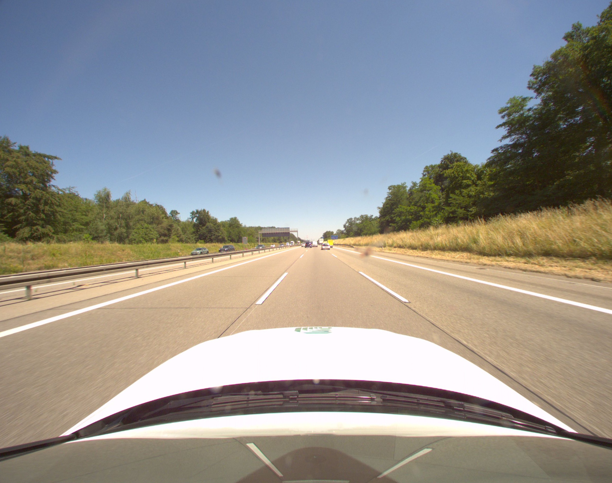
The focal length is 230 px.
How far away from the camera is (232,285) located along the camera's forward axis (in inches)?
317

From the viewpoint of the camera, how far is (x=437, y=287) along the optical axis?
7189 mm

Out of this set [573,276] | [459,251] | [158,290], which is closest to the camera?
[158,290]

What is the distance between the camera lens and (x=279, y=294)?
259 inches

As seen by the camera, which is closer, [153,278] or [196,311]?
[196,311]

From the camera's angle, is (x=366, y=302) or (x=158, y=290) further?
(x=158, y=290)

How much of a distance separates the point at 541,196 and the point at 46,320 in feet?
111

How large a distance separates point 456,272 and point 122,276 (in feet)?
52.5

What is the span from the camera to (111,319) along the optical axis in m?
4.60

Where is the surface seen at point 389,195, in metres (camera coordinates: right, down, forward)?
(23.96, -13.47, 69.47)

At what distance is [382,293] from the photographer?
6.50 m

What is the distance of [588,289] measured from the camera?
682 cm

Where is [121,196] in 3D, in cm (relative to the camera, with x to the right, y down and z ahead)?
(-4241, -976, 5143)

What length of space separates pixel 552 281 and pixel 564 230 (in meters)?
6.38

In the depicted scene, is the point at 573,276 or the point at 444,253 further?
the point at 444,253

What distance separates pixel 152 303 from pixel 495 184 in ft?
138

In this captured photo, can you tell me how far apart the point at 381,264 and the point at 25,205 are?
60787mm

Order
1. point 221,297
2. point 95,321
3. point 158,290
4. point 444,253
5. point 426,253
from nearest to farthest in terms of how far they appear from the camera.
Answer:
point 95,321, point 221,297, point 158,290, point 444,253, point 426,253

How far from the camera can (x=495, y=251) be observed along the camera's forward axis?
15322mm

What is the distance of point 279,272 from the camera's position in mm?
11378

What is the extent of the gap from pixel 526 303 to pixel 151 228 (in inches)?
2529

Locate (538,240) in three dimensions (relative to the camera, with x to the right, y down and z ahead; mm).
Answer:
(12890, 1, 12930)

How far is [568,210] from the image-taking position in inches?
561
